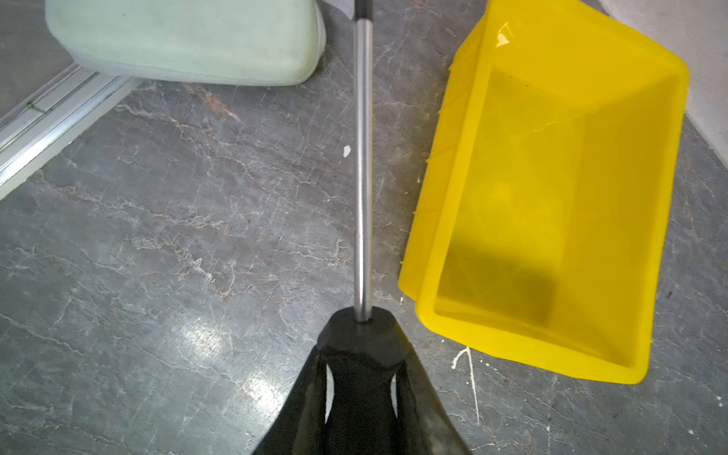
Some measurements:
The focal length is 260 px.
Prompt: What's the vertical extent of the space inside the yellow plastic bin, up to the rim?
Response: Approx. 7 centimetres.

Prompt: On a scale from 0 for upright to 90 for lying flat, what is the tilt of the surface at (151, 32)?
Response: Approx. 79 deg.

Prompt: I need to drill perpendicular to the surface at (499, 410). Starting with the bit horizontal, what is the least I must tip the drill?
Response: Approx. 90 deg.

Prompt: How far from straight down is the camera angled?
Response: Approx. 10 deg.

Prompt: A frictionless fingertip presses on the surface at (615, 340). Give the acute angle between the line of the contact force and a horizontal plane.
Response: Approx. 4 deg.

